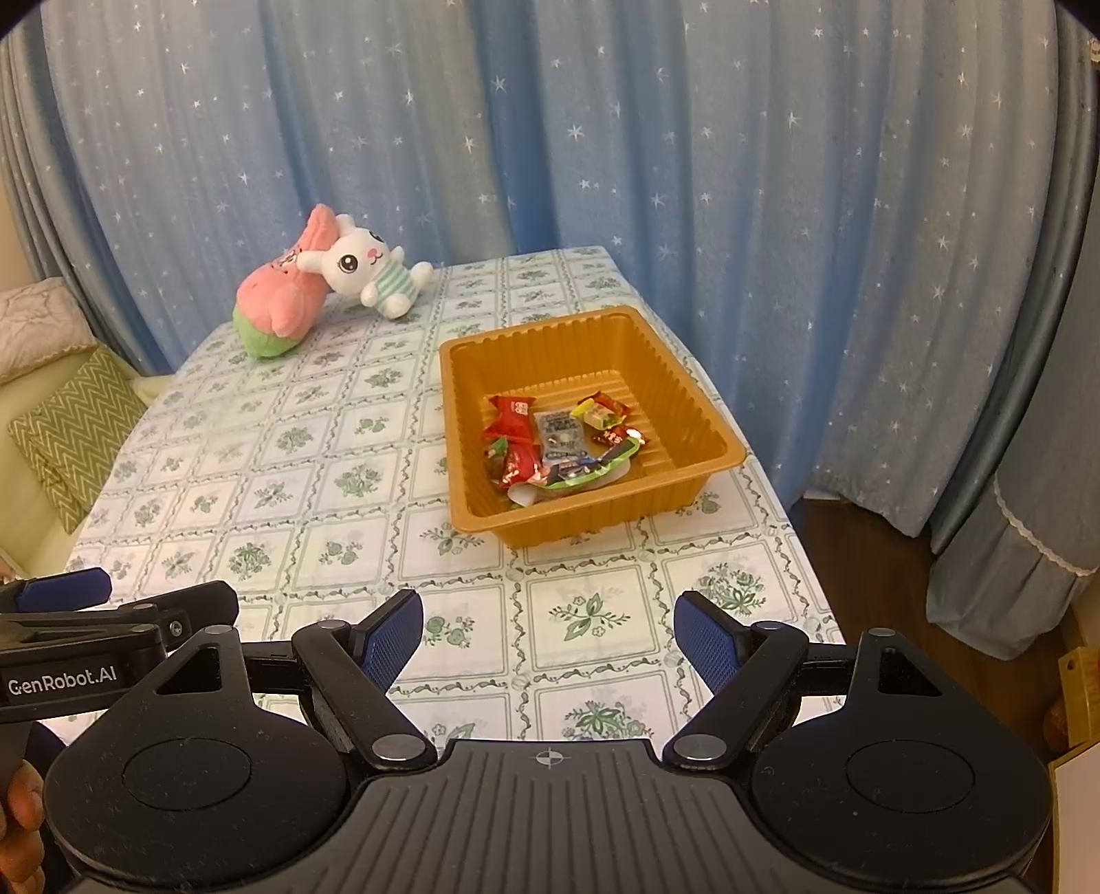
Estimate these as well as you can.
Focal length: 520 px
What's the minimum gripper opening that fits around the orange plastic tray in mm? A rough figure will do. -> 210 millimetres
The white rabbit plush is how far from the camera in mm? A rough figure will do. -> 661 millimetres
